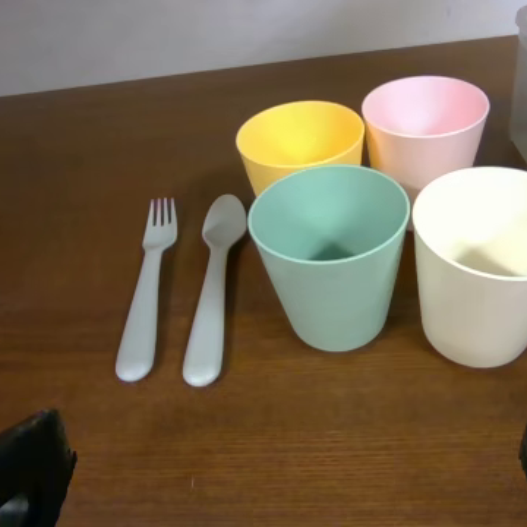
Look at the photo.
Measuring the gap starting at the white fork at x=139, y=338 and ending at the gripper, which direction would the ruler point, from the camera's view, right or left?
right
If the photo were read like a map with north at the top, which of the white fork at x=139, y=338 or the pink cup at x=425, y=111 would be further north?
the pink cup
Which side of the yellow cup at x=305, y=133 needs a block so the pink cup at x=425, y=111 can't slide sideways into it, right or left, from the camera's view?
right
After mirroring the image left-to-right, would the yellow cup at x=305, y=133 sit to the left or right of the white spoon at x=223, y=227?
left
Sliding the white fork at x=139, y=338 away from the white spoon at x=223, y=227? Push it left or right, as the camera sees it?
left
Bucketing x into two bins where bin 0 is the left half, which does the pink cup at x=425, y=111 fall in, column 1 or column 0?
column 1
